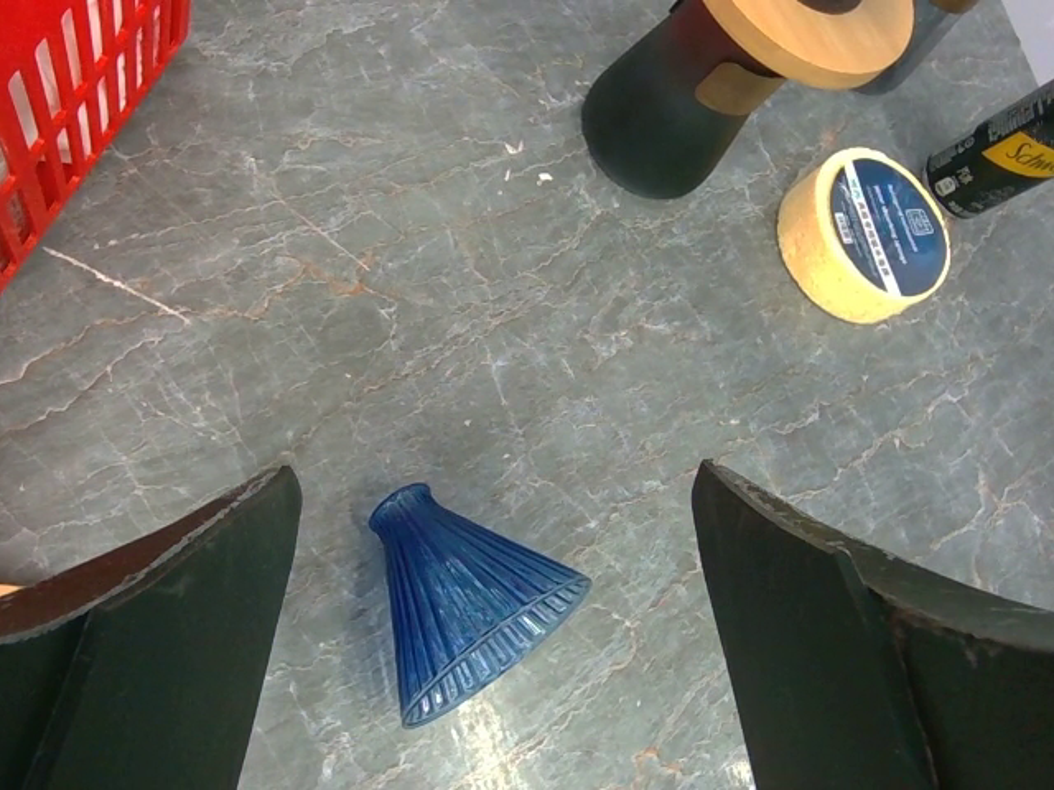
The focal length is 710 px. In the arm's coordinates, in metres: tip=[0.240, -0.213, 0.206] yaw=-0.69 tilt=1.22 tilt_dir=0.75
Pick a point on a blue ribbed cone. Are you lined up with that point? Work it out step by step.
Blue ribbed cone: pixel (481, 596)
Going straight down, the gripper lands at: (357, 562)
Gap right in the picture ≈ 0.042 m
Gap up in the picture ≈ -0.016 m
Picture right, in the arm's axes = (cos(yaw), sin(yaw)) = (cos(-0.69), sin(-0.69)) = (0.771, -0.637)
Picture up, in the arm's axes = (-sin(yaw), cos(yaw)) = (0.637, 0.771)
Move = gap right · picture right + gap up · picture up = 0.042 · (0.771, -0.637) + (-0.016) · (0.637, 0.771) = (0.022, -0.039) m
New position = tip + move = (0.240, -0.213) + (0.022, -0.039) = (0.262, -0.252) m
Distance to move = √(0.022² + (-0.039)²) = 0.045 m
Lined up (within 0.02 m)? 0.045 ≥ 0.02, so no
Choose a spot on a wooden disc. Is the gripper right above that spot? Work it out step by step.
Wooden disc: pixel (830, 50)
Going straight down, the gripper lands at: (357, 562)
Gap right in the picture ≈ 0.166 m
Gap up in the picture ≈ 0.206 m
Picture right, in the arm's axes = (cos(yaw), sin(yaw)) = (cos(-0.69), sin(-0.69)) = (0.771, -0.637)
Picture up, in the arm's axes = (-sin(yaw), cos(yaw)) = (0.637, 0.771)
Move = gap right · picture right + gap up · picture up = 0.166 · (0.771, -0.637) + 0.206 · (0.637, 0.771) = (0.259, 0.053) m
New position = tip + move = (0.240, -0.213) + (0.259, 0.053) = (0.499, -0.160) m
Distance to move = √(0.259² + 0.053²) = 0.264 m
Lined up (within 0.02 m)? 0.264 ≥ 0.02, so no
